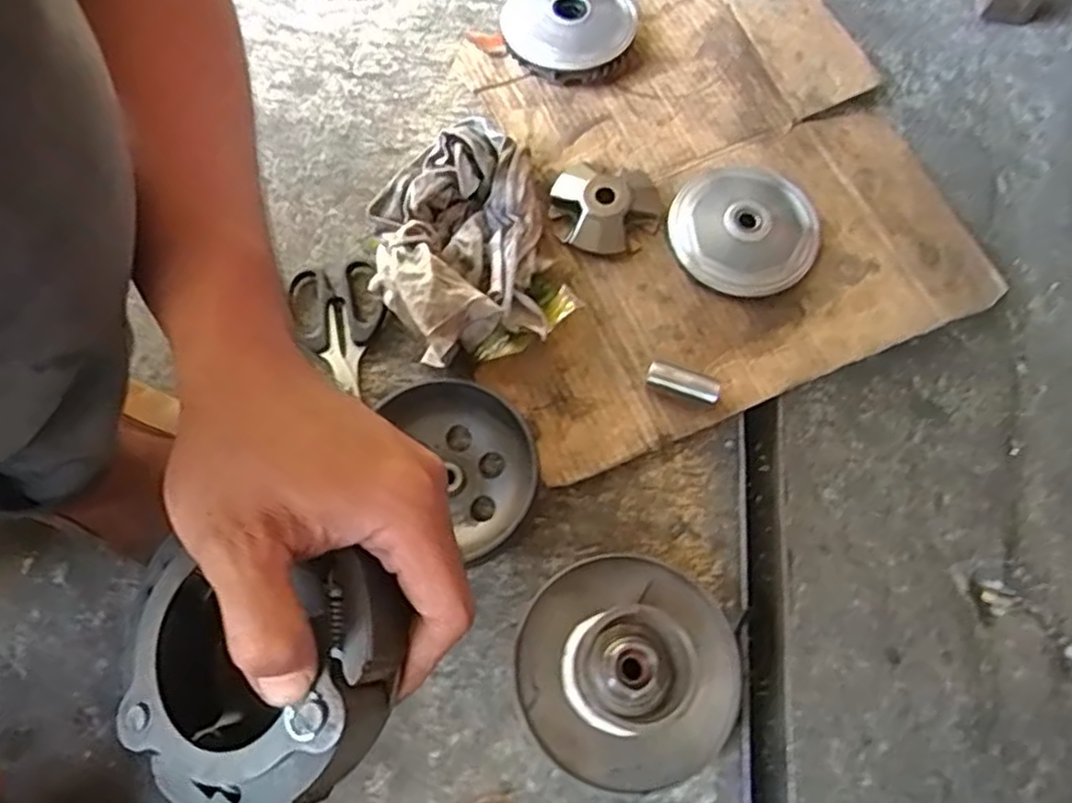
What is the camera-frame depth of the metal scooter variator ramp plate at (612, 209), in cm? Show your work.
Edge pixels: (549, 211), (663, 211)
Actual size parallel to the image plane ≈ 9.0 cm
Apparent size = 663 - 549 = 114 px
Focal length ≈ 720 px
Distance from the camera = focal length * actual size / apparent size = 720 * 9.0 / 114 = 56.8 cm
